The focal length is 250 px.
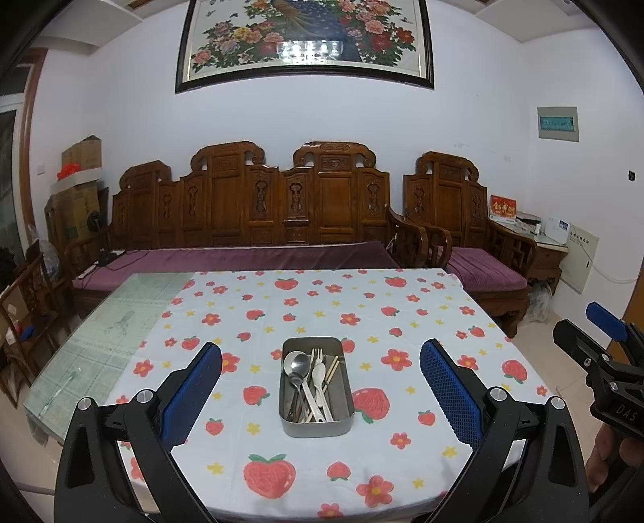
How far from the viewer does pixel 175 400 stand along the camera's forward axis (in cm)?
6.7

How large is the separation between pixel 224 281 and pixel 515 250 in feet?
5.383

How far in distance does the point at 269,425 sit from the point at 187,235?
1492 mm

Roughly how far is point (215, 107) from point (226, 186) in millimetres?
582

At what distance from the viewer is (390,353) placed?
54.1cm

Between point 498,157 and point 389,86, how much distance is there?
995mm

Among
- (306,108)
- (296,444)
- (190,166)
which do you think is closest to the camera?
(296,444)

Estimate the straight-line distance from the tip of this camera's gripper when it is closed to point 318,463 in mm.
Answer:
317

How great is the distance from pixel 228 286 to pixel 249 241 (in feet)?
2.500

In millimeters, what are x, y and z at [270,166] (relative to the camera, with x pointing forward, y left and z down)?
(1469, 328, -692)

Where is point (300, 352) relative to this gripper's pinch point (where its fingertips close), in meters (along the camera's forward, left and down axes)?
(0.361, 0.043, 0.127)

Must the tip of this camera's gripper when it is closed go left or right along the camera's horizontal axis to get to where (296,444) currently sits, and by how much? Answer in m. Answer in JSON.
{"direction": "left", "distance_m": 0.042}

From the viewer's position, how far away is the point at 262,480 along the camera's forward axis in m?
0.271

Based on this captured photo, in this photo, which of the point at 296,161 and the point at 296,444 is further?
the point at 296,161

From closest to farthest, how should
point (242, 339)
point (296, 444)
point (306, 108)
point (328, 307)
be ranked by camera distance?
point (296, 444), point (242, 339), point (328, 307), point (306, 108)

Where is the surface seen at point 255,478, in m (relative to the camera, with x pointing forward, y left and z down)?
(0.272, 0.100, 0.313)

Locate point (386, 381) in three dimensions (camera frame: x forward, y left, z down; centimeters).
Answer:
(46.4, -13.3, 22.1)

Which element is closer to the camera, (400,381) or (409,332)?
(400,381)

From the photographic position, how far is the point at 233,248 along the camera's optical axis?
1.450 meters

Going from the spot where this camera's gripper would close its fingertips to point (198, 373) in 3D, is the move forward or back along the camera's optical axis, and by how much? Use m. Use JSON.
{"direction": "back", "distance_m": 0.043}

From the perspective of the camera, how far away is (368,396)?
433 mm

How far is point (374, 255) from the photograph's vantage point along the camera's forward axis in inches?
53.66

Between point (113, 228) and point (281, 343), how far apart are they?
188.3cm

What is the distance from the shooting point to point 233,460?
11.66 inches

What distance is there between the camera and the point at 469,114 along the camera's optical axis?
51.00 inches

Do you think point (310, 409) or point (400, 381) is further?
point (400, 381)

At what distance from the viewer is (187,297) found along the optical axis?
74.4 centimetres
